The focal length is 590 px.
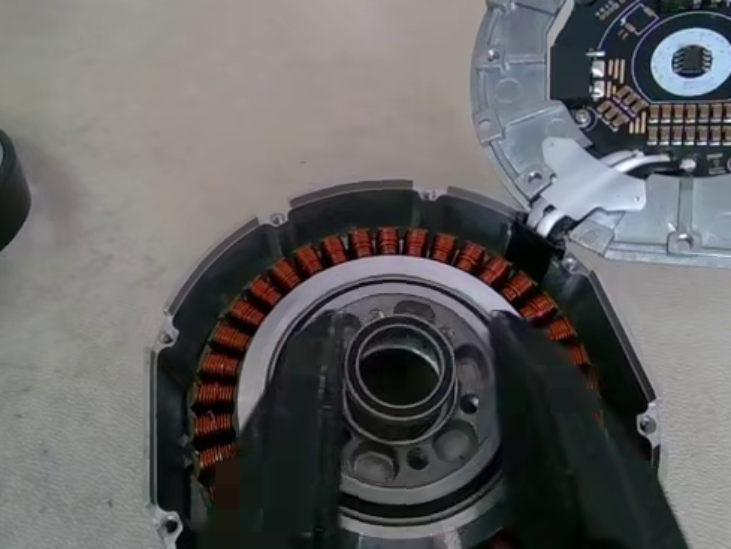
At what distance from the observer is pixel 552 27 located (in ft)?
0.43

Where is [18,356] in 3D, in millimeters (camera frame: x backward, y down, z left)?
(-136, 19, 81)

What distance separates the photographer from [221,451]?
10.3 centimetres

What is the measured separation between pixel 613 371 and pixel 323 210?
6.5 centimetres

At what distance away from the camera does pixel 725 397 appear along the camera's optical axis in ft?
0.44

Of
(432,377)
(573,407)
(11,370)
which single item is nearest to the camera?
(573,407)

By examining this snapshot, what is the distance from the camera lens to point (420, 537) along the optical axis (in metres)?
0.09

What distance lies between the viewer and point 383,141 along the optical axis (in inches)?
7.04

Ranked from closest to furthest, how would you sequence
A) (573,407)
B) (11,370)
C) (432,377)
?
(573,407)
(432,377)
(11,370)

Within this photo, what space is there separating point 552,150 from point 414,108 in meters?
0.07

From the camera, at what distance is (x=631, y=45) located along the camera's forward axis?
12.6 cm

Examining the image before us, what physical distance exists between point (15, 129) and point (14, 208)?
5.3 cm

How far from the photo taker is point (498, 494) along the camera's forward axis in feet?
0.32

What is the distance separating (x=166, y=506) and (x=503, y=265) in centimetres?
7.7

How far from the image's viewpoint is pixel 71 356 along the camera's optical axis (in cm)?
13.6

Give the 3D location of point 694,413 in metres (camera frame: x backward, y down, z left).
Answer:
(-0.131, 0.030, -0.072)

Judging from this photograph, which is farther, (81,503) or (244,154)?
(244,154)

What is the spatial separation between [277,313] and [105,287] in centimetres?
5.9

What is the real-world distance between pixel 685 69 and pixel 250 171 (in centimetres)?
11.3

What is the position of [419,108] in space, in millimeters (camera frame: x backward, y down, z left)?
(-188, -54, -17)

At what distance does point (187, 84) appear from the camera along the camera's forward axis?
0.636ft

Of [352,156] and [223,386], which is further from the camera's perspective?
[352,156]

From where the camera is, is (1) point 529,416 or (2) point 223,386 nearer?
(1) point 529,416
